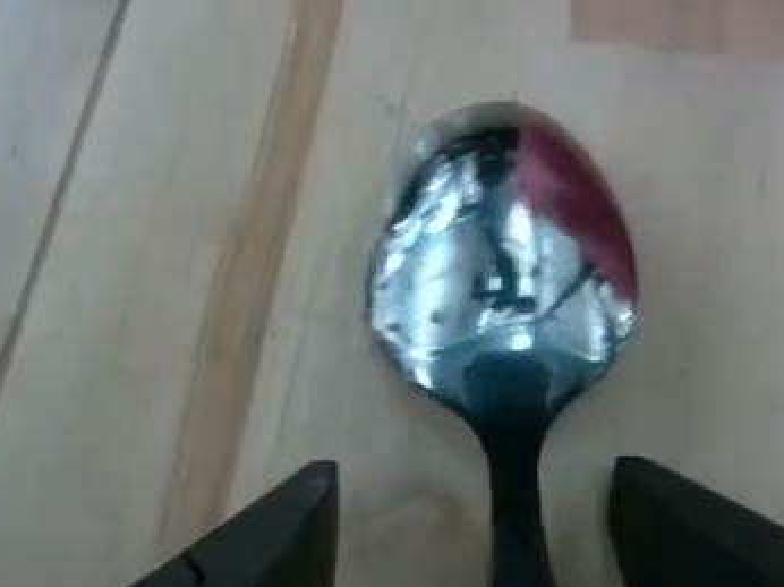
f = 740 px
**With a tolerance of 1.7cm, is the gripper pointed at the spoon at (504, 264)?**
No.

